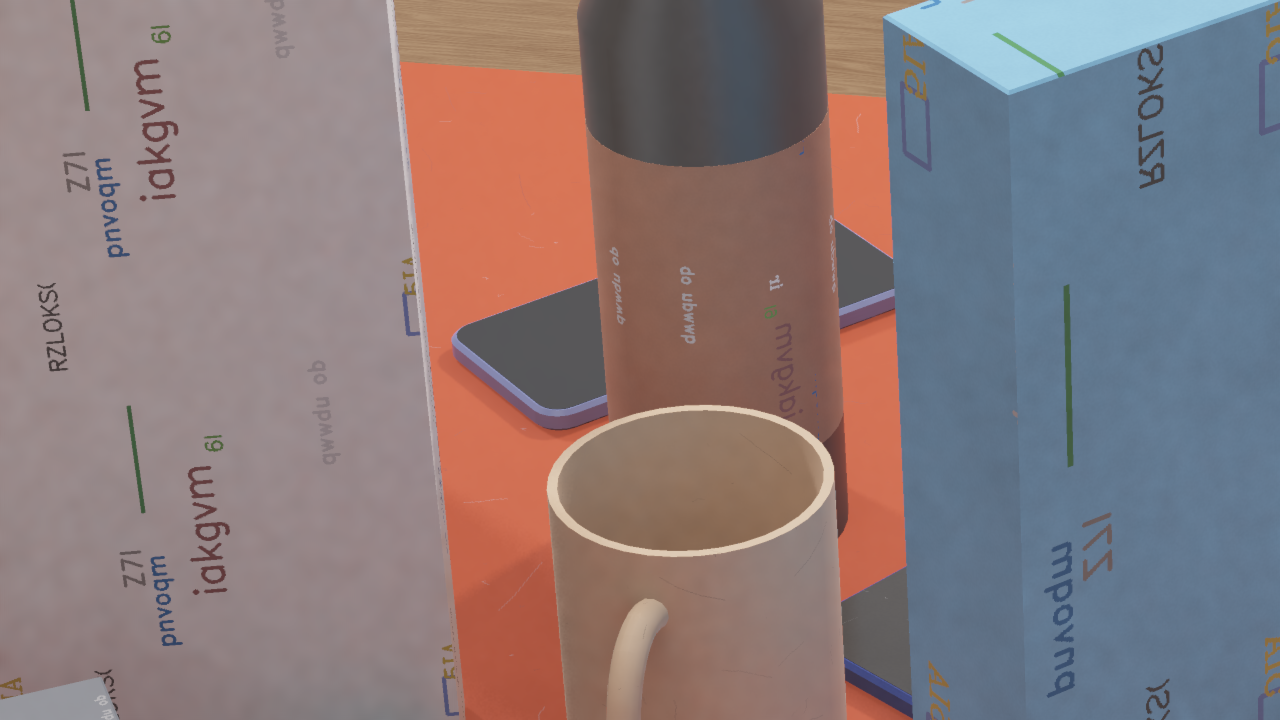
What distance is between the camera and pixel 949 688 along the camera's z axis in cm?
125.6

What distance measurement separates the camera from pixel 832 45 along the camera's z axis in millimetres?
3901

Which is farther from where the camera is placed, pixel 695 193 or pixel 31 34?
pixel 695 193

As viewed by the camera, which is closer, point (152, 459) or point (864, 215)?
point (152, 459)

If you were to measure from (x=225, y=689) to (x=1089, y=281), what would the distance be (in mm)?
336

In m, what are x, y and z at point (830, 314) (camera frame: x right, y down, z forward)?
(0.060, -0.014, 1.487)

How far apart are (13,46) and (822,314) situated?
0.32 m

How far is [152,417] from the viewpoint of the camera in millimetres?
1335

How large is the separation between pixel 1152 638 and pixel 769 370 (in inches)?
10.43

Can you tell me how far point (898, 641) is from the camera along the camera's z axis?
1.46 meters

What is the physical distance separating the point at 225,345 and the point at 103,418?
4.2 cm

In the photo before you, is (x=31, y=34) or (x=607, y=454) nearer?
(x=31, y=34)

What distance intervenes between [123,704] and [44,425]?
0.10 m

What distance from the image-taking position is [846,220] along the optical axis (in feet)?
5.62

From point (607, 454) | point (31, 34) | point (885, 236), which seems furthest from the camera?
point (885, 236)

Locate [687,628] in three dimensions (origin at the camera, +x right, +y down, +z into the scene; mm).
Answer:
(14, 77, 1343)

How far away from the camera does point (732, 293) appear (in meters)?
1.46

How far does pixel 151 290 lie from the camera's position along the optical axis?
1.31 meters

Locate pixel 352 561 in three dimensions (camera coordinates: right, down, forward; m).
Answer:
(-0.083, 0.058, 1.362)

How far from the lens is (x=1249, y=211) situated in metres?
1.19

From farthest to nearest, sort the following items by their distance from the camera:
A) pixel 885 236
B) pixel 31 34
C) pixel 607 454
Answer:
pixel 885 236 → pixel 607 454 → pixel 31 34

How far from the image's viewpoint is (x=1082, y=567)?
121.2cm

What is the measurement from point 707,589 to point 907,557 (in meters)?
0.10
